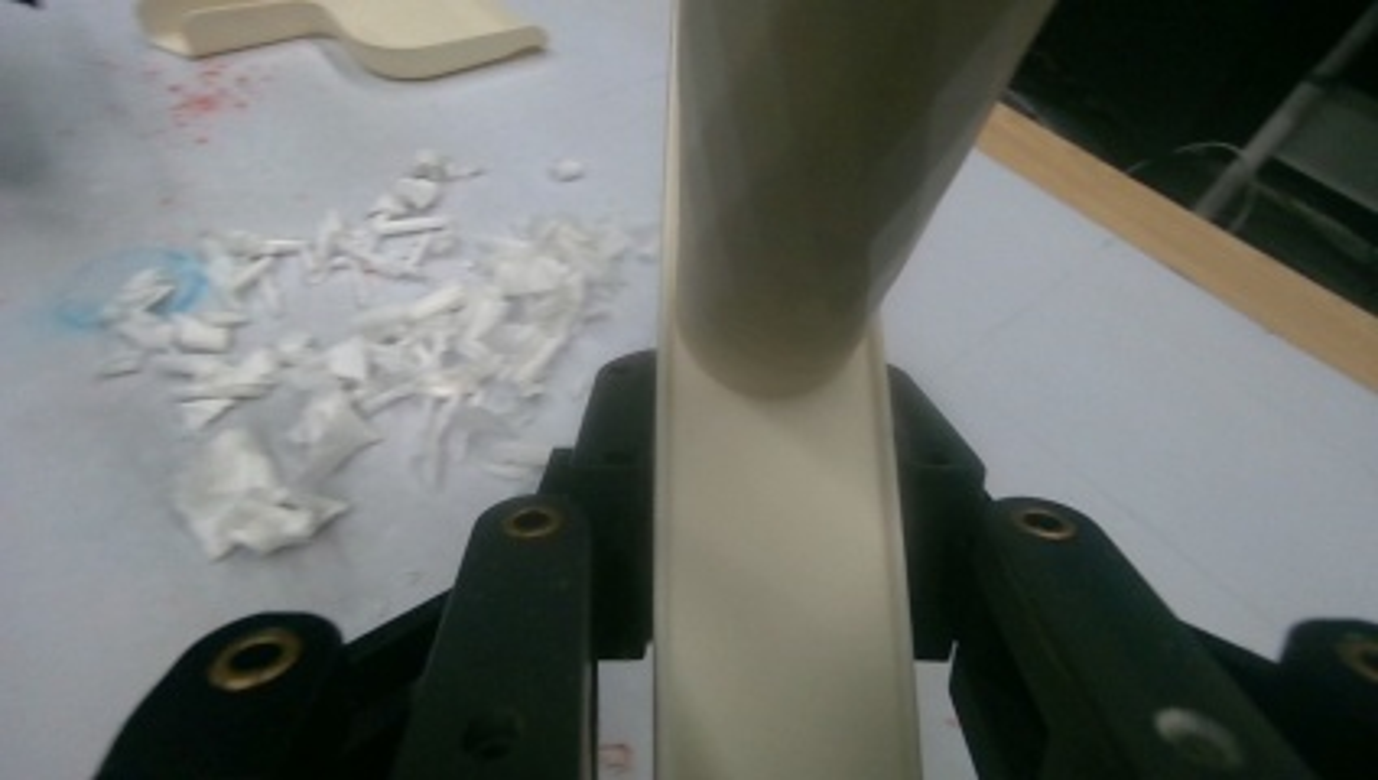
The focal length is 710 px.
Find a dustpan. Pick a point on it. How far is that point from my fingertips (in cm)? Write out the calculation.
Where the fingertips would meet: pixel (743, 430), depth ~ 11.2 cm
Dustpan: pixel (414, 40), depth ~ 40.0 cm
Ahead = object depth - fingertip depth = 40.0 - 11.2 = 28.8 cm
Right of the fingertips ~ -16.5 cm
Down from the fingertips ~ -20.5 cm
Distance = sqrt(ahead**2 + right**2 + down**2) = sqrt(28.8**2 + (-16.5)**2 + (-20.5)**2) = 39.0 cm
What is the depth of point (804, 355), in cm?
8.5
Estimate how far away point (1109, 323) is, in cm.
32.0
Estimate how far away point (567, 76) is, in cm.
40.0
